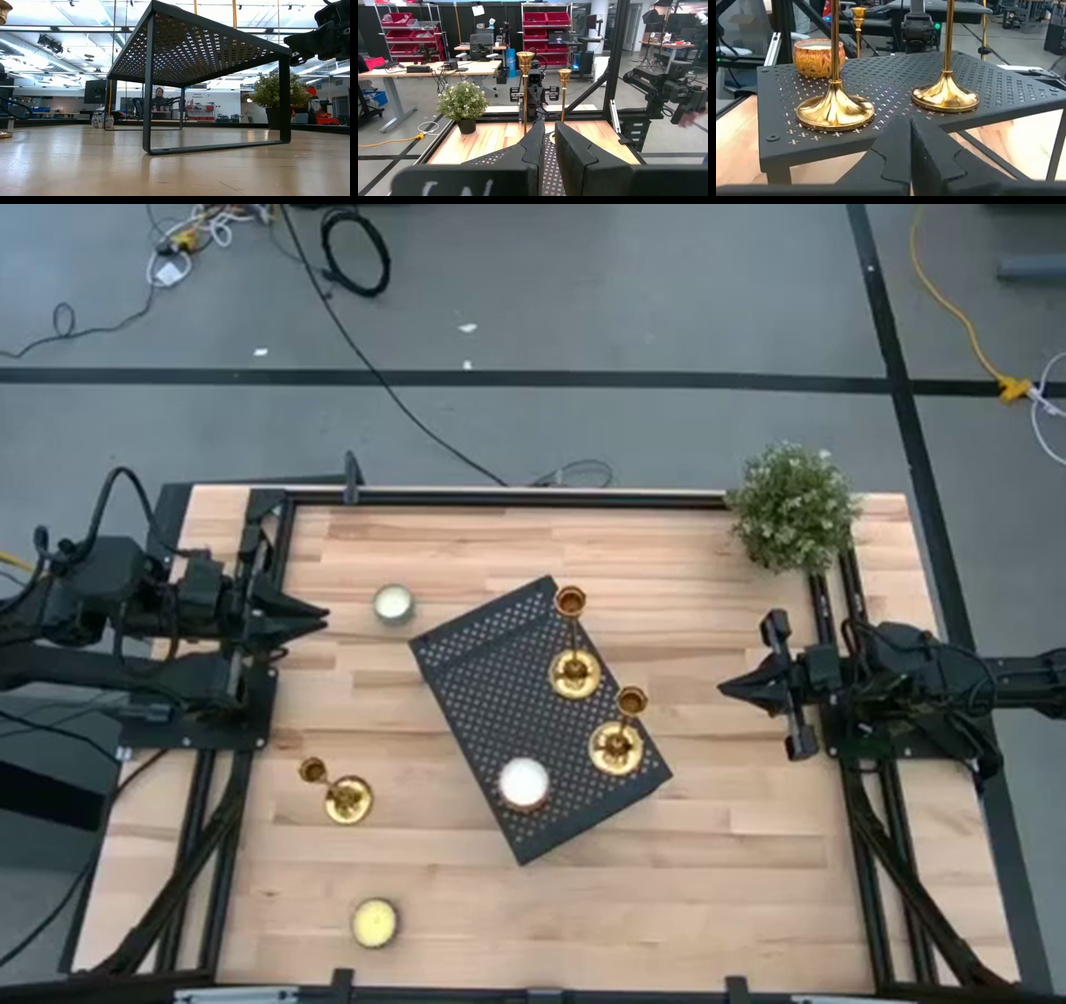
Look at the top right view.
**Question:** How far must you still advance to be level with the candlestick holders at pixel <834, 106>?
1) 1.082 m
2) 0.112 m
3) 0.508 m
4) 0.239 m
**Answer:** 2

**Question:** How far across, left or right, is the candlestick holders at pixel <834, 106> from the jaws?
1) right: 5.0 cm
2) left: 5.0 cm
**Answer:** 2

